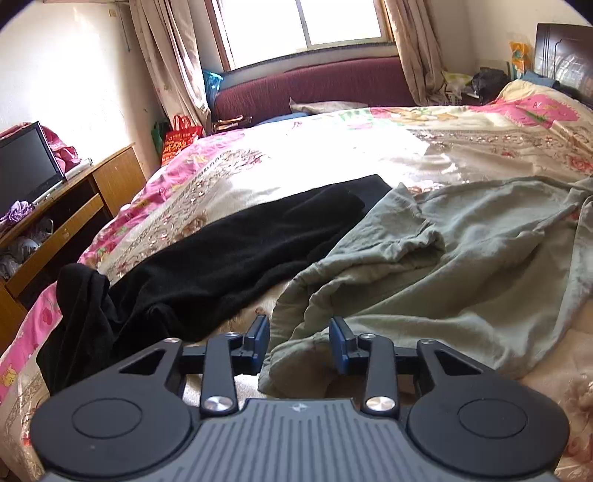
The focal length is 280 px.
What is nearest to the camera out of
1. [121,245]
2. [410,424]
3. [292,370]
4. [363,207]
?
[410,424]

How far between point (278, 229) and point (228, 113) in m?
2.04

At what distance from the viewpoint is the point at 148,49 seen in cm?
157.1

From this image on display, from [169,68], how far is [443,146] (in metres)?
2.19

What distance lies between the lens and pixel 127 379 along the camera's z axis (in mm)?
62

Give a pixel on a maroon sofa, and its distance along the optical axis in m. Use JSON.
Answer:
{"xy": [315, 85], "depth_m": 1.863}

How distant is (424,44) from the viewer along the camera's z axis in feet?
4.97

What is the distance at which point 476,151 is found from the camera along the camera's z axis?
55.6 centimetres

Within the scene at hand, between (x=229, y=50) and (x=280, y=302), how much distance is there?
249.8cm

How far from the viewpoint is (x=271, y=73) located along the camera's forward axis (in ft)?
6.37

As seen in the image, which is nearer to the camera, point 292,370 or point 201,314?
point 292,370

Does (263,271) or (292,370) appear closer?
(292,370)

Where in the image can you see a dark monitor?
(26, 167)

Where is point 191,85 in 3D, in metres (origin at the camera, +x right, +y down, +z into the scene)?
(-0.883, -1.401, 1.808)

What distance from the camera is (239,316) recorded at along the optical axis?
30.3 cm

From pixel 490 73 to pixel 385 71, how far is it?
841 millimetres

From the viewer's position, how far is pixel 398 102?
1836 mm

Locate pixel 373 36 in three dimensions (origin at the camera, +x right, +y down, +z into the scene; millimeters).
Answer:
(622, -1892, 1752)

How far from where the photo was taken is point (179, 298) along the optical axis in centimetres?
29.4
